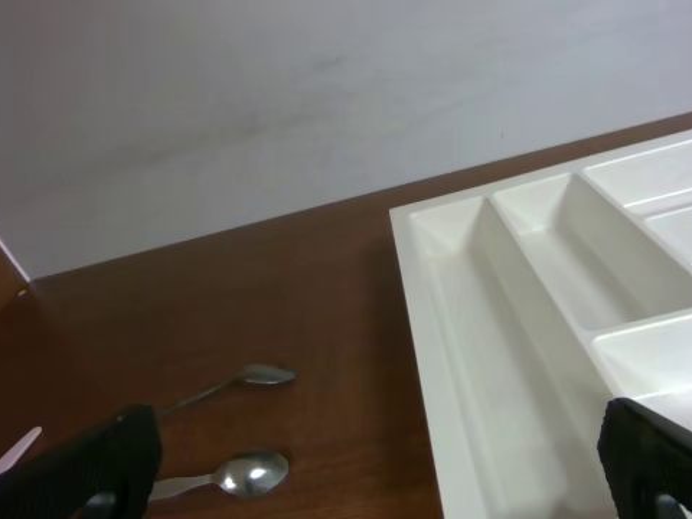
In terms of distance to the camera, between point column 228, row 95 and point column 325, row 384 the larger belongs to point column 228, row 95.
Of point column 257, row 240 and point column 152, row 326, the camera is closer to point column 152, row 326.
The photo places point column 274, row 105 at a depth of 0.559 metres.
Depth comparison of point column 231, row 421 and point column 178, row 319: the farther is point column 178, row 319.
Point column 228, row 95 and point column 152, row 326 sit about 0.272 metres from each other.
